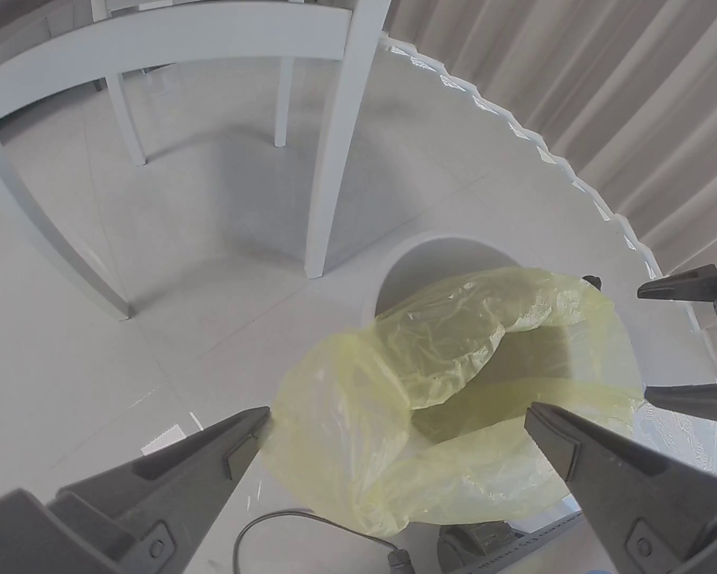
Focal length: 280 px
1. Find the real distance, not the image one, between the spot at (534, 135) and the spot at (513, 235).
about 791 millimeters
2. Checking: how far is the spot at (333, 120) from my camera right now?
about 231 millimeters
3. Which of these is closer to the viewer: the spot at (534, 135) or the spot at (293, 136)?
the spot at (293, 136)
